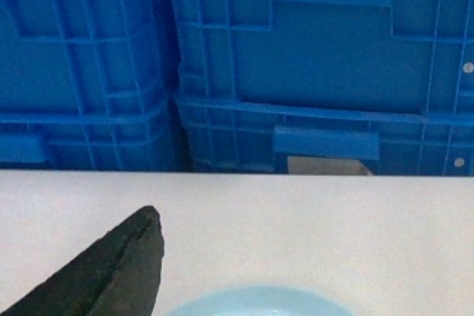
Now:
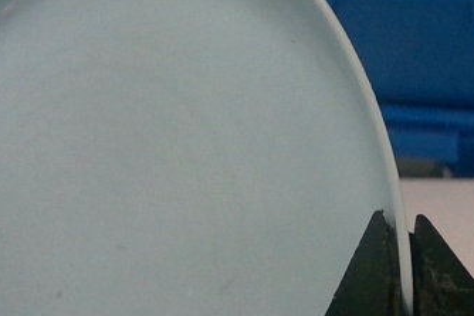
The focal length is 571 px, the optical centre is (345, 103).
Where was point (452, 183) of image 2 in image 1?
[373, 176]
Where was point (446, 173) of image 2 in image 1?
[369, 172]
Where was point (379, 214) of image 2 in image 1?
on the gripper
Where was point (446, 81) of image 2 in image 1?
[368, 84]
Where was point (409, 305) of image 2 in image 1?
on the gripper
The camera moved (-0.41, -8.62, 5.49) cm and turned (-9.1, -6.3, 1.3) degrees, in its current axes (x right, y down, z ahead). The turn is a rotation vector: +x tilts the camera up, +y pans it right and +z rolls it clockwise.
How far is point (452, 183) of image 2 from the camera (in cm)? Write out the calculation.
Match in image 1: (373, 176)
Lens distortion: small
Corrected for the turn = (373, 176) rotated by (9.1, 6.3, -1.3) degrees = (437, 84)
Disparity in y = 84 - 183 = -99 px
Pixels from centre = 84 - 103 = -19 px
Depth = (focal length * move down - pixels from centre * move ahead) / disparity = (571 * (-8.62) - (-19) * 5.49) / (-99) = (-4922.02 - (-104.31)) / (-99) = -4817.71 / (-99) = 48.7 cm
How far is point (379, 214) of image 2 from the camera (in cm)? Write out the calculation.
Match in image 1: it moves with the camera, so can't triangulate
Estimated depth ~ 9.1 cm
